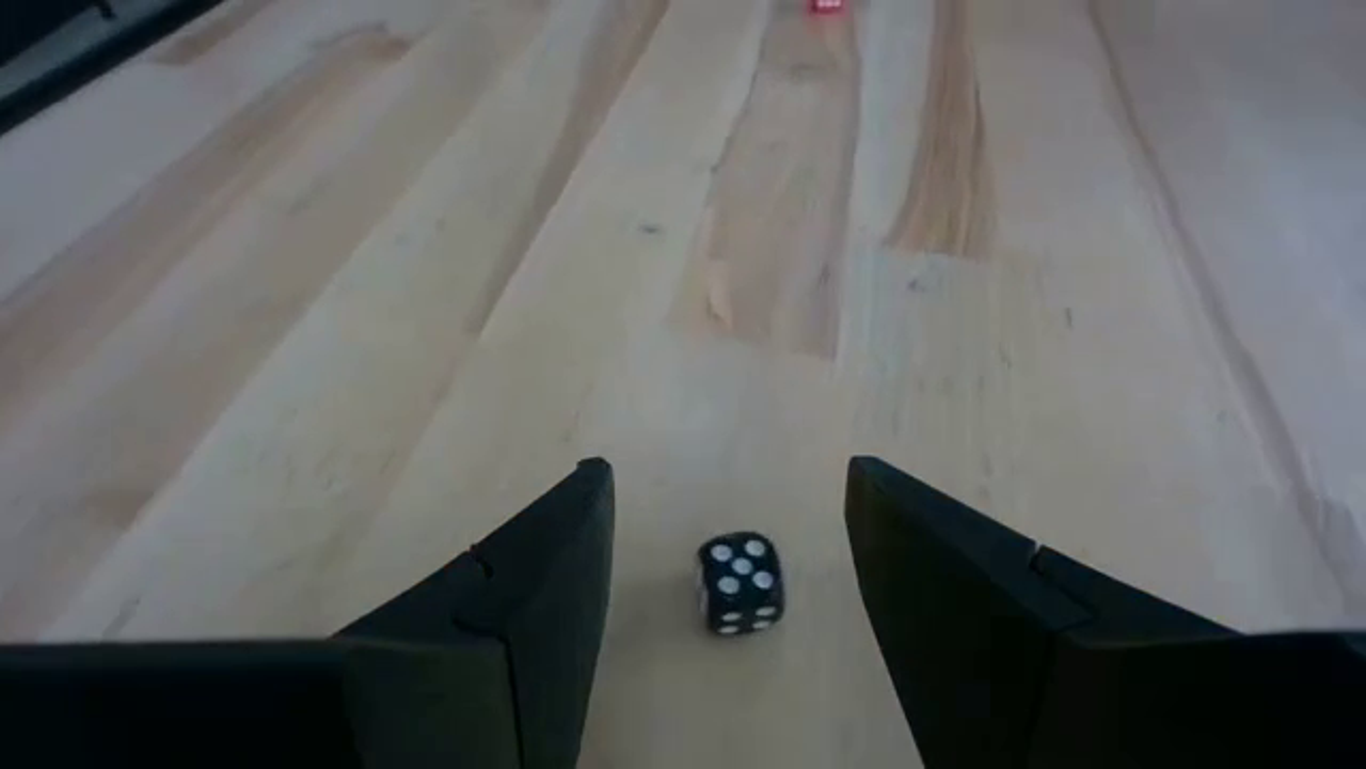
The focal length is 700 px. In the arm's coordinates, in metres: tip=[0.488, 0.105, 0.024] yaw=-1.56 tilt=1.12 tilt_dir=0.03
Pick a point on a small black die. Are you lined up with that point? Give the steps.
Small black die: pixel (739, 582)
Spot straight below the gripper: (741, 556)
Gap right in the picture ≈ -0.001 m
Gap up in the picture ≈ -0.005 m
Picture right, in the arm's axes = (cos(yaw), sin(yaw)) = (cos(-1.56), sin(-1.56)) = (0.011, -1.000)
Picture up, in the arm's axes = (-sin(yaw), cos(yaw)) = (1.000, 0.011)
Move = gap right × picture right + gap up × picture up = -0.001 × (0.011, -1.000) + (-0.005) × (1.000, 0.011) = (-0.005, 0.001) m
New position = tip + move = (0.488, 0.105) + (-0.005, 0.001) = (0.483, 0.106) m
Length of the move = √((-0.005)² + 0.001²) = 0.005 m
Lined up (within 0.02 m)? 0.005 < 0.02, so yes
